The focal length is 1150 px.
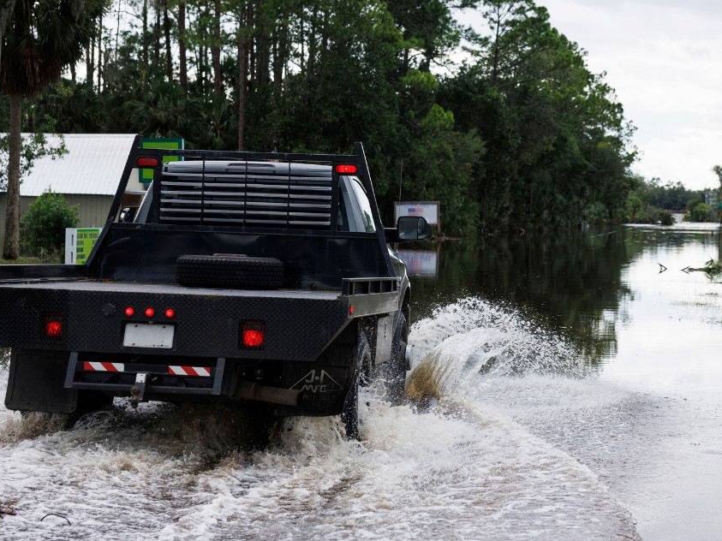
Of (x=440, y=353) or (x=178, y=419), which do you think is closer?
(x=178, y=419)

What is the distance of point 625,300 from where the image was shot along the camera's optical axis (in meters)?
21.5

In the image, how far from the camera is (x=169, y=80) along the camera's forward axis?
2126 inches

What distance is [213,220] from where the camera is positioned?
324 inches

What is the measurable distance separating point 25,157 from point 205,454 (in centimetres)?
2588

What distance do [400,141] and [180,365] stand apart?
48.8m

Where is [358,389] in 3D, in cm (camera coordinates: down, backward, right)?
(74, -713, -2)

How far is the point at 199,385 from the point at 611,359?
715cm

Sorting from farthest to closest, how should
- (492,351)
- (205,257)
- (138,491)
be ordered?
(492,351) → (205,257) → (138,491)

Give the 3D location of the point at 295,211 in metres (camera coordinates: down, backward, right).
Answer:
(-0.42, -8.16, -0.46)

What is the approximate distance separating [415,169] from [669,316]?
4043 centimetres

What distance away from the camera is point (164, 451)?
22.7 ft

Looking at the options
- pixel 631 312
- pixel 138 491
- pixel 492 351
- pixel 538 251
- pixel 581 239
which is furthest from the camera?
pixel 581 239

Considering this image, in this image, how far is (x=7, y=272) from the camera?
23.6 feet

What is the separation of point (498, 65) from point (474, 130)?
1051cm

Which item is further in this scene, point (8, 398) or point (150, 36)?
point (150, 36)

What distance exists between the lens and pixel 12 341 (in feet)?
21.8

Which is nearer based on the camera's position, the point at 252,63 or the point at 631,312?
the point at 631,312

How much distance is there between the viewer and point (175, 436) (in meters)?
7.32

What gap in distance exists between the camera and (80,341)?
6578 mm

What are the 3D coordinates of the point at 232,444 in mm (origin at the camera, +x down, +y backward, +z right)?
(1100, -7268, -811)

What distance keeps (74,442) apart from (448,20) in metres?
57.3

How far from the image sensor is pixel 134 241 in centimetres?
813
